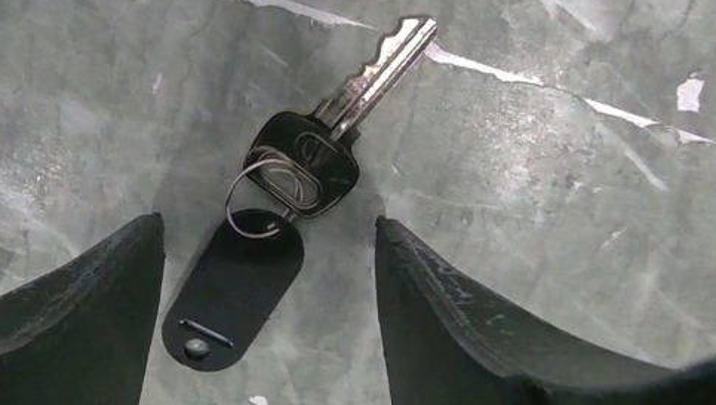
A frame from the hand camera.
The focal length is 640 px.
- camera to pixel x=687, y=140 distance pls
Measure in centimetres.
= 15.3
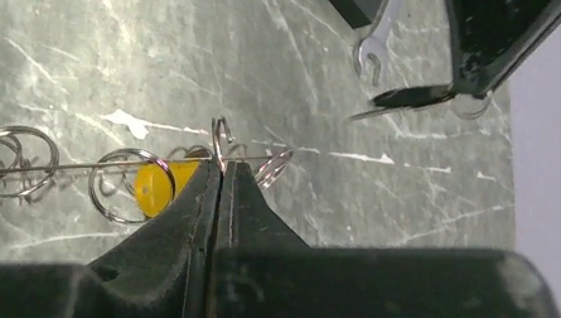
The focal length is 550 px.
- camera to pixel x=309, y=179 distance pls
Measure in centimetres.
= 50.7
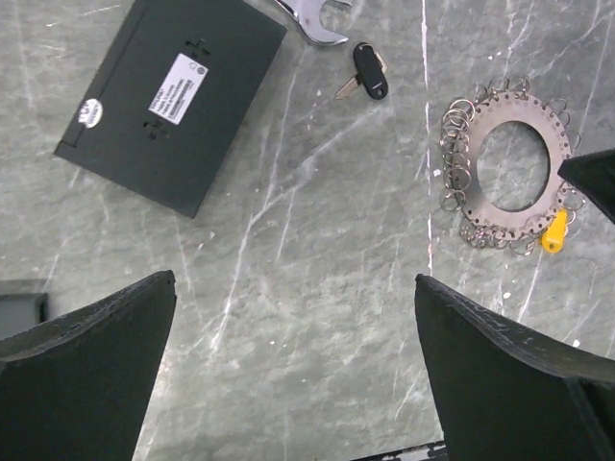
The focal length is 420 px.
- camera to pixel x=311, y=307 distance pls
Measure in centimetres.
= 35.1
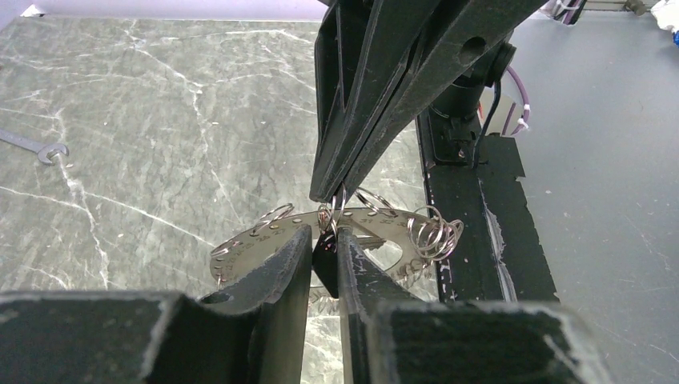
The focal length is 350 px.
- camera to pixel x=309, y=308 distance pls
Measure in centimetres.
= 34.2
